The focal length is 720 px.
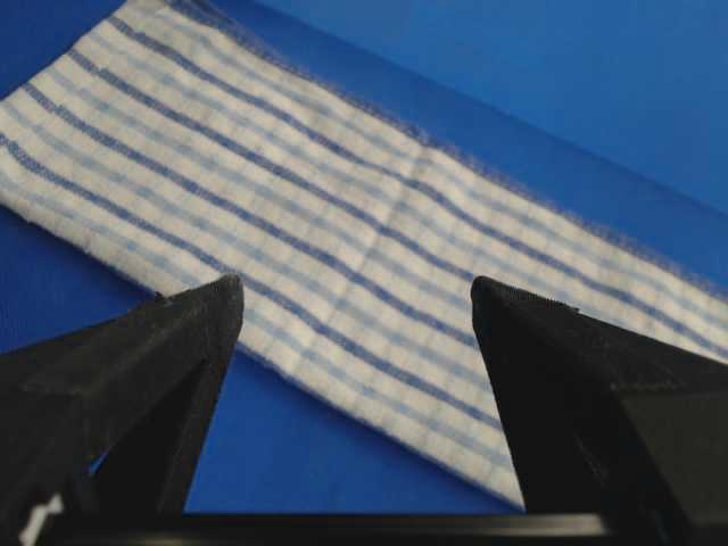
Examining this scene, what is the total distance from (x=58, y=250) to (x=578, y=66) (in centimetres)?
24.7

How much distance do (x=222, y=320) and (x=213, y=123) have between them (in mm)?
194

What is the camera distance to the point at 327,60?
1.169ft

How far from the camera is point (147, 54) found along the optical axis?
331 millimetres

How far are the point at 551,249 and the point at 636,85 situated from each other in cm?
9.2

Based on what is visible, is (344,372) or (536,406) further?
(344,372)

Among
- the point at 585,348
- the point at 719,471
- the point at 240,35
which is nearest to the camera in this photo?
the point at 719,471

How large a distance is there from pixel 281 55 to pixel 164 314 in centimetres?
24.8

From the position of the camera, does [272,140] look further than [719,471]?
Yes

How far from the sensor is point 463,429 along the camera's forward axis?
27.4 centimetres

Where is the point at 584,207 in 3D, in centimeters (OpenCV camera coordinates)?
(10.9, -2.9, 34.1)

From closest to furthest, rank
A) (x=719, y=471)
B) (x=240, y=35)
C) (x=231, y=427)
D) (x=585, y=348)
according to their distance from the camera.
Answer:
1. (x=719, y=471)
2. (x=585, y=348)
3. (x=231, y=427)
4. (x=240, y=35)

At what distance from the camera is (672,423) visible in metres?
0.09

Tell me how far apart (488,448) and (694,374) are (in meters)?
0.18

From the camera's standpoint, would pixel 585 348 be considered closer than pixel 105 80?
Yes

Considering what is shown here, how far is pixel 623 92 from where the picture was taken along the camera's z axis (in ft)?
1.12

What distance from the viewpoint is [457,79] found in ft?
1.20

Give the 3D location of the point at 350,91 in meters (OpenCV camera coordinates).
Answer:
(0.000, -0.086, 0.350)

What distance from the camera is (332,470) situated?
0.868 ft

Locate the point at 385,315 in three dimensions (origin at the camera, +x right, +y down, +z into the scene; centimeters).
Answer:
(1.3, 1.9, 29.2)

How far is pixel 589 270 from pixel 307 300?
125 millimetres

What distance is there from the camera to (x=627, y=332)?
4.66 inches

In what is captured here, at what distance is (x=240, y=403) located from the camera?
0.891 ft
